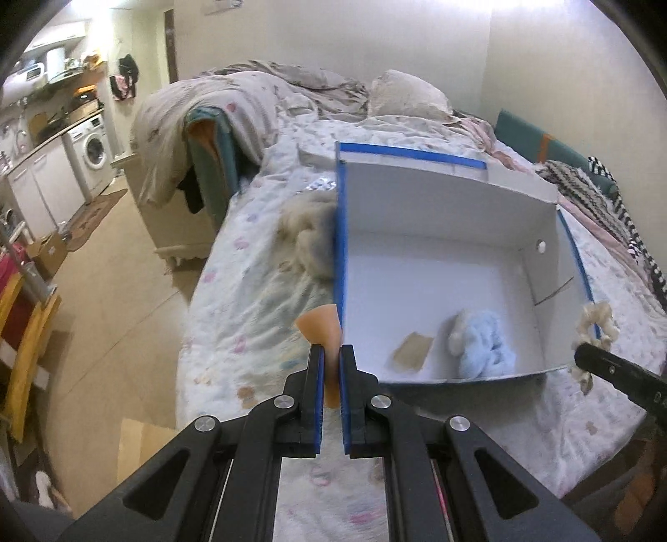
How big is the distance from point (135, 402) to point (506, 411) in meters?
1.068

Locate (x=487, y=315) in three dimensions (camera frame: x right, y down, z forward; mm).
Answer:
(186, 38, 264)

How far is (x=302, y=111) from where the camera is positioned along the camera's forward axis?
920mm

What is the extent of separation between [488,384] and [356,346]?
184 millimetres

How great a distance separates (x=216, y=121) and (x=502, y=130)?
5.333 ft

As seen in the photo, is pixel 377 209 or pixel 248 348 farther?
pixel 377 209

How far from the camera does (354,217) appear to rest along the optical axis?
1.132 ft

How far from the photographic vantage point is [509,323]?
31.1cm

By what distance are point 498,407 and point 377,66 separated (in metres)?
1.804

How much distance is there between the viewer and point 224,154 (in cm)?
45.5

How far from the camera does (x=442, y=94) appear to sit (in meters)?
0.968

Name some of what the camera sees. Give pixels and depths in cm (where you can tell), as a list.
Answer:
- light blue fluffy scrunchie (485, 344): 24.6 cm
- brown paper scrap (412, 350): 28.9 cm
- peach-coloured soft puff (320, 327): 12.0 cm
- floral bedspread (249, 300): 33.7 cm
- cream ruffled scrunchie (596, 325)

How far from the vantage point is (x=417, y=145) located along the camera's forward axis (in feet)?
2.455

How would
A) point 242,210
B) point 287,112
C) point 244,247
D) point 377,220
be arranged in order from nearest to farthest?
point 377,220, point 244,247, point 242,210, point 287,112

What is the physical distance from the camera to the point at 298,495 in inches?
7.29

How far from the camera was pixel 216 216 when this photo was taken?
1.867 ft

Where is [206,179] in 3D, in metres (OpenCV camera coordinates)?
(-0.274, -0.231, 0.487)

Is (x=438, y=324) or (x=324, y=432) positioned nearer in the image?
(x=324, y=432)
